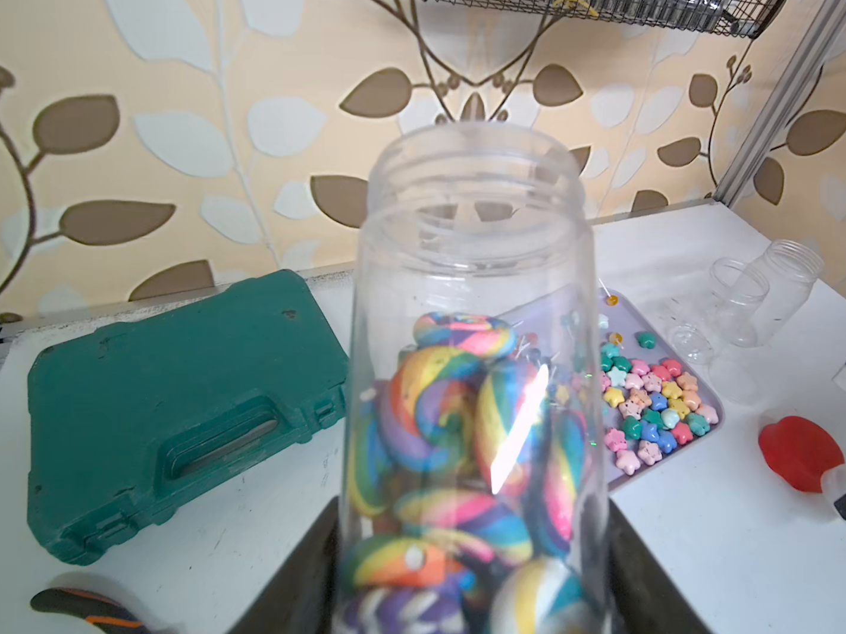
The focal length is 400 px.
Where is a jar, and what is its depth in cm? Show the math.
Location: (789, 265)
Endpoints: (749, 264), (797, 310)
Apparent size = √((797 - 749)² + (310 - 264)²) = 66 px
Real size ≈ 8.1 cm
Distance from the camera = focal length × real size / apparent size = 400 × 8.1 / 66 = 49.1 cm
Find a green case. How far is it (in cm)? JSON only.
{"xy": [170, 399], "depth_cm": 35.2}
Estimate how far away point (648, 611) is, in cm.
6.3
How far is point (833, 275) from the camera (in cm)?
70.9
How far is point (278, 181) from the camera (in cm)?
48.1
